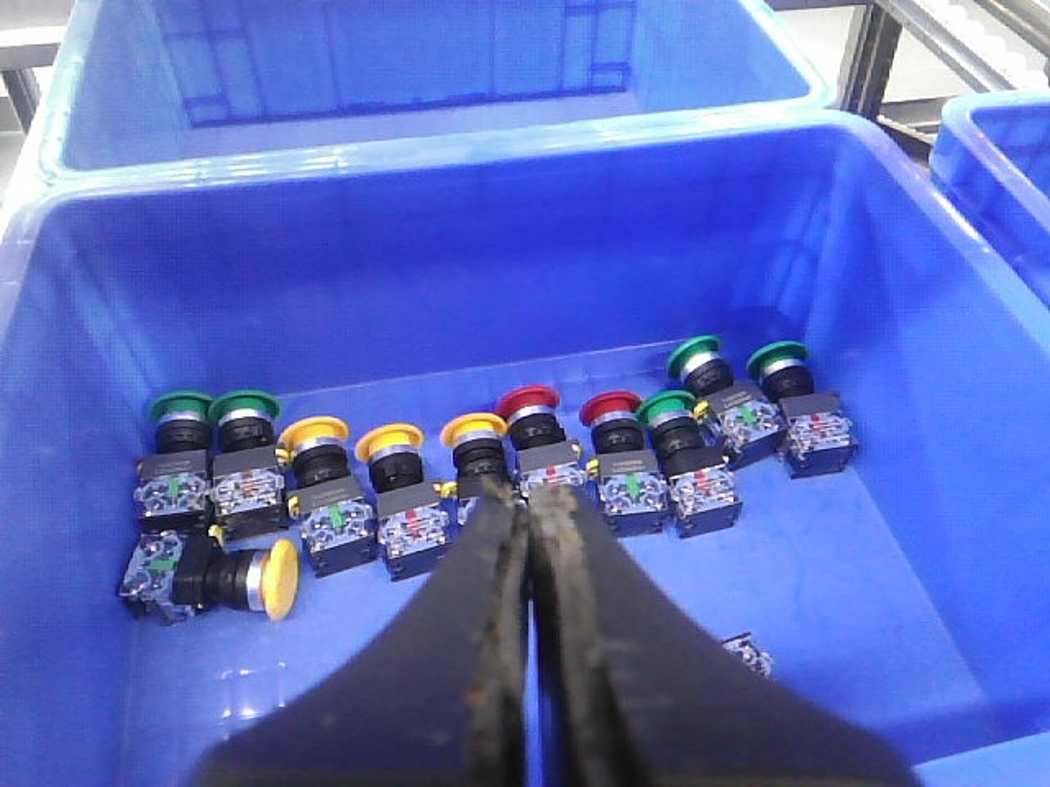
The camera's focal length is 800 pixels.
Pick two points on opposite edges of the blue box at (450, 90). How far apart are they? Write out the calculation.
Real size ≈ 42.4 cm
Edge pixels: (51, 90), (829, 90)
Size in pixels = 829 - 51 = 778 px
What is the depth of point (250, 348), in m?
0.46
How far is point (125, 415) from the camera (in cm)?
42.4
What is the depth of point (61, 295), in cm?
36.8
